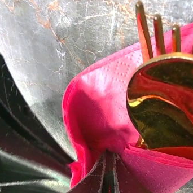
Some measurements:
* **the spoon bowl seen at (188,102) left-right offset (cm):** 3.0 to the right
